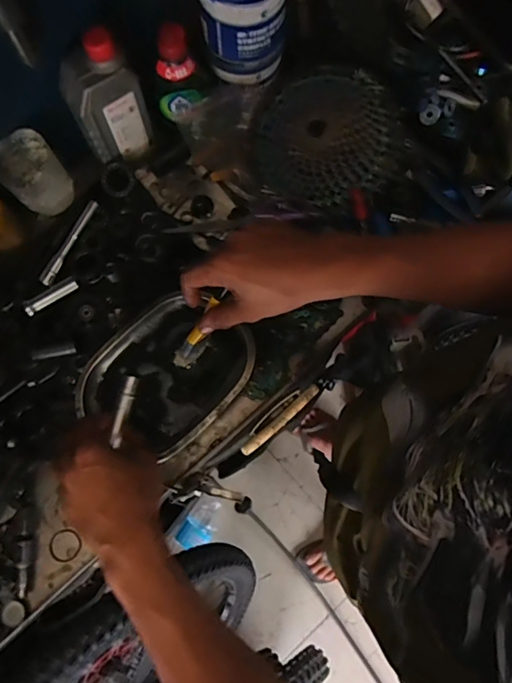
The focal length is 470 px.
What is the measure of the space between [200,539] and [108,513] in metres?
0.967

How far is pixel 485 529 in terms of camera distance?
26.7 cm

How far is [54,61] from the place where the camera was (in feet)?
1.753

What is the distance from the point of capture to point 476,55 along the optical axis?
60.9 cm

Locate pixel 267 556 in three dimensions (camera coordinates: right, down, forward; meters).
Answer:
(0.031, 0.590, 1.302)

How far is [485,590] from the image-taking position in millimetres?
247

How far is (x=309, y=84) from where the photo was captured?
61.5 cm

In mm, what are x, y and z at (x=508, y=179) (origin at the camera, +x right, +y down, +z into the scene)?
(315, -202, 592)

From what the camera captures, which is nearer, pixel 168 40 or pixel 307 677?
pixel 168 40

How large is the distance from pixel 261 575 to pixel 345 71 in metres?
1.198

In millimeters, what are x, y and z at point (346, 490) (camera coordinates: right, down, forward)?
(97, 159, 504)

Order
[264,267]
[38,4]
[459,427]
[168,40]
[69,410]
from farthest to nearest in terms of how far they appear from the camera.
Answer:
1. [69,410]
2. [168,40]
3. [38,4]
4. [264,267]
5. [459,427]

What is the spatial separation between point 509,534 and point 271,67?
58.5 cm

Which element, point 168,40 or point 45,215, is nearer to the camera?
point 168,40

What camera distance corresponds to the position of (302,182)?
61.2 cm

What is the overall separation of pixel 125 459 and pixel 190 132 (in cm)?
43.3

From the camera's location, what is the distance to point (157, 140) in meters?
0.633

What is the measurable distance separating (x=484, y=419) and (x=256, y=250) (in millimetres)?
221

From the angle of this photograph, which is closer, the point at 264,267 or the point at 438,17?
the point at 264,267

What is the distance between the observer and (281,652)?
4.125 feet

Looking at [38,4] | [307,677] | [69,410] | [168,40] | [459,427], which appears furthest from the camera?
[307,677]

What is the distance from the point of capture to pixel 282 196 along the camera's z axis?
62.7 cm

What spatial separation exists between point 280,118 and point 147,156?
185 millimetres
